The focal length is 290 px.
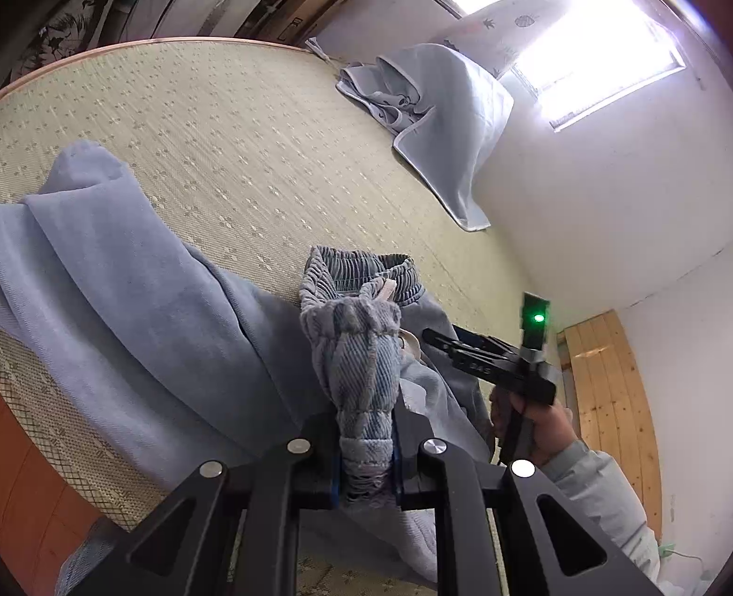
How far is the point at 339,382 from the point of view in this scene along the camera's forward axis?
0.081m

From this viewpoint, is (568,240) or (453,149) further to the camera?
(568,240)

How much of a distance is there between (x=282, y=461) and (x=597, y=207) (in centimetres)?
156.0

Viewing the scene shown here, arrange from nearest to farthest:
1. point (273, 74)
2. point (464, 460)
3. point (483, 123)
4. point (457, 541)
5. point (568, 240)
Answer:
point (457, 541) → point (464, 460) → point (273, 74) → point (483, 123) → point (568, 240)

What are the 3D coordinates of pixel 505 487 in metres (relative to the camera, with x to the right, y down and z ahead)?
(0.037, 0.050, 0.059)

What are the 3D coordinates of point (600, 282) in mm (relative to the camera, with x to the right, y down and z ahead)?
(1229, -101, 1154)

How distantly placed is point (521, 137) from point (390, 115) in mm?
662

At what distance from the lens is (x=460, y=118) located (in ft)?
2.596

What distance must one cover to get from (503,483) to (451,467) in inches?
0.64

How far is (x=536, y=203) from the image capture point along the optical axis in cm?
115.8

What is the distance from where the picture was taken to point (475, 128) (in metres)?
0.790

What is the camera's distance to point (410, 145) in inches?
32.61

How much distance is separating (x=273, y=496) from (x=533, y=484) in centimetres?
6.5

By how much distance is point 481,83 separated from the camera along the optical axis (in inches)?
28.95

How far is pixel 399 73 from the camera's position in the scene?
817 millimetres

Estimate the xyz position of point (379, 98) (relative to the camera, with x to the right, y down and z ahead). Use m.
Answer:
(0.045, -0.700, 0.843)

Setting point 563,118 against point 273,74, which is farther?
point 563,118

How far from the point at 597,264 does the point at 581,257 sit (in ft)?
0.357

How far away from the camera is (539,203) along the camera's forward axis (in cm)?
115.2

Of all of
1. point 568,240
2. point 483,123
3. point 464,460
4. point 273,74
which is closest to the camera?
point 464,460

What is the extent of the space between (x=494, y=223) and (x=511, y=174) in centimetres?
26.1

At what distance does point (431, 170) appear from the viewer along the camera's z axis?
2.814 feet

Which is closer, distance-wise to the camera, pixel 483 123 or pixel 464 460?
pixel 464 460
